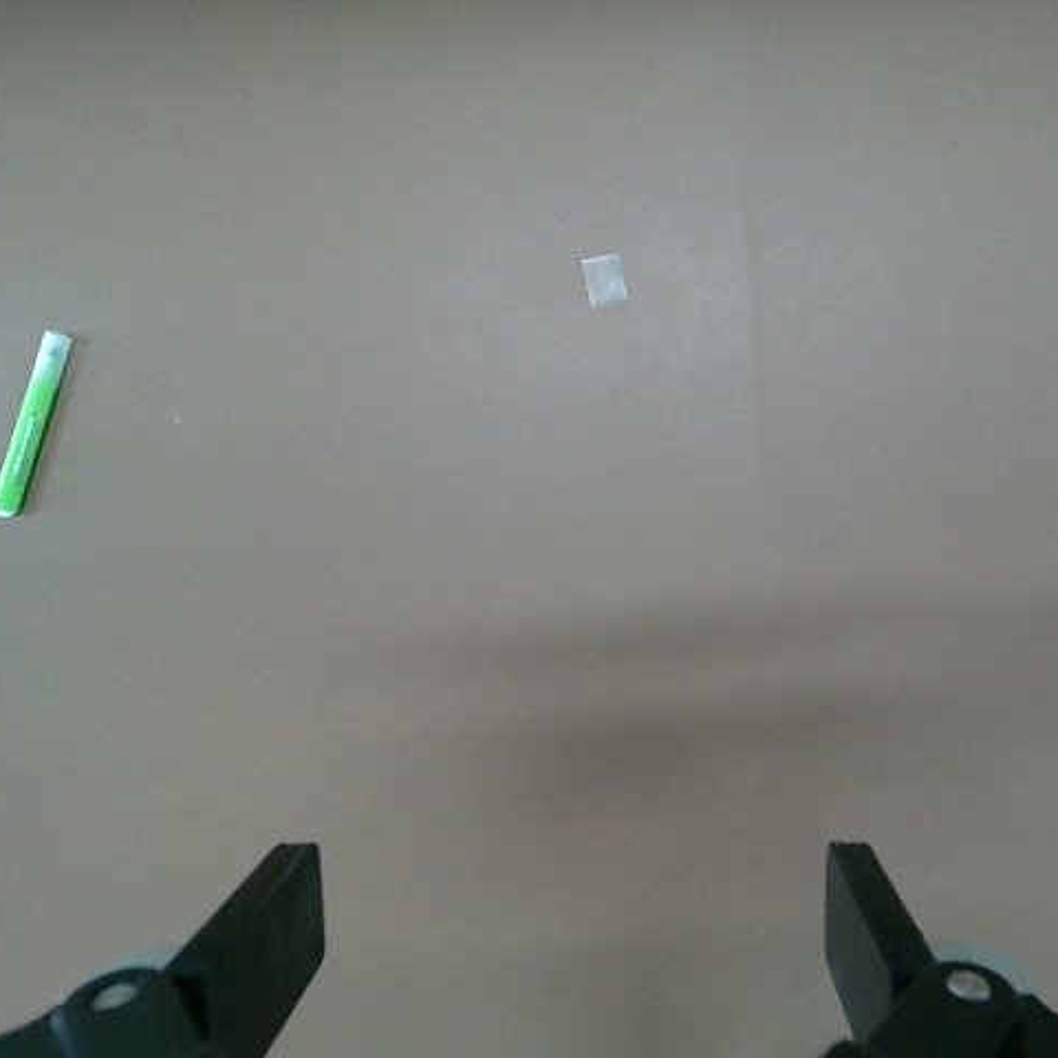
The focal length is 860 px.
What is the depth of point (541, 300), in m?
0.536
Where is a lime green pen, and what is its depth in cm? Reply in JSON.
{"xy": [42, 386], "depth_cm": 55.8}
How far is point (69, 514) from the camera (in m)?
0.573
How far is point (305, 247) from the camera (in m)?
0.539
